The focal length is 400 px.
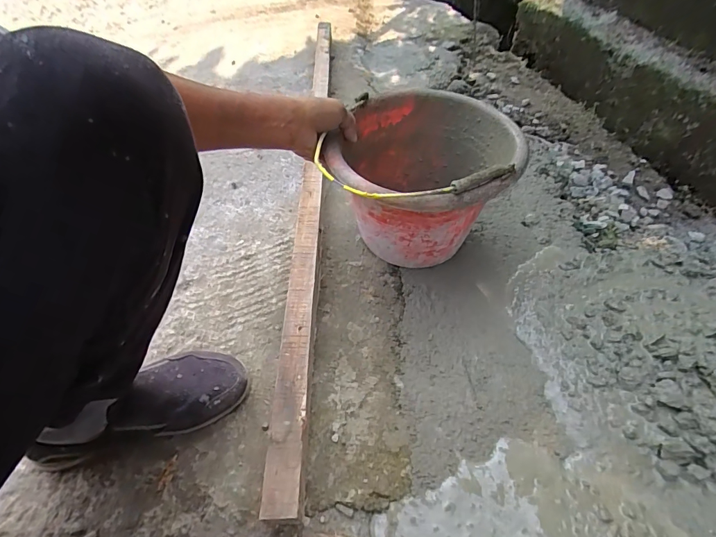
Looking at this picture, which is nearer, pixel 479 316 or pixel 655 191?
pixel 479 316

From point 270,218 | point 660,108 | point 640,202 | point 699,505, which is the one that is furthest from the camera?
point 660,108

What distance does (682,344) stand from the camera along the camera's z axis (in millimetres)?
522

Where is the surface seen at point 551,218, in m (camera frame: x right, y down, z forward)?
(0.360, -0.094, 0.755)

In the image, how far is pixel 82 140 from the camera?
0.736 ft

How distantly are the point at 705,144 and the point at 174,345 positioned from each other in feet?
4.815

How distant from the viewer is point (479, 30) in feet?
4.649

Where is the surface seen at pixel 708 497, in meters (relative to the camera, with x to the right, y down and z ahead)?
(0.391, 0.256, 0.452)

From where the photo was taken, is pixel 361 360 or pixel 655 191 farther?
pixel 655 191

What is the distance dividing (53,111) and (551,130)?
113.2 cm

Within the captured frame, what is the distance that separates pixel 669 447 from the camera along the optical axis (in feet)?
1.531

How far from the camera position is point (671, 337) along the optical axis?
53.0 centimetres

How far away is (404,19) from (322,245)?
4.284ft

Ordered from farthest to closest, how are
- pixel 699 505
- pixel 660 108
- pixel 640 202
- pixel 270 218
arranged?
pixel 660 108, pixel 640 202, pixel 270 218, pixel 699 505

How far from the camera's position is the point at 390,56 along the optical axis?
4.199ft

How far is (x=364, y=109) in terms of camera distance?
25.55 inches

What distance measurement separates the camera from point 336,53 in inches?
48.04

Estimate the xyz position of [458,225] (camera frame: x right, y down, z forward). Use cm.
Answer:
(14.7, -6.3, 59.1)

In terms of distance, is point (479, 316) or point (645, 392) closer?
point (645, 392)

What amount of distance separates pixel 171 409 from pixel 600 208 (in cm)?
86.1

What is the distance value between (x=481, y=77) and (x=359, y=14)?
0.745 m

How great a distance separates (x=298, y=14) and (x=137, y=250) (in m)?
1.540

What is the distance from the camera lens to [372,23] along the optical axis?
161.5cm
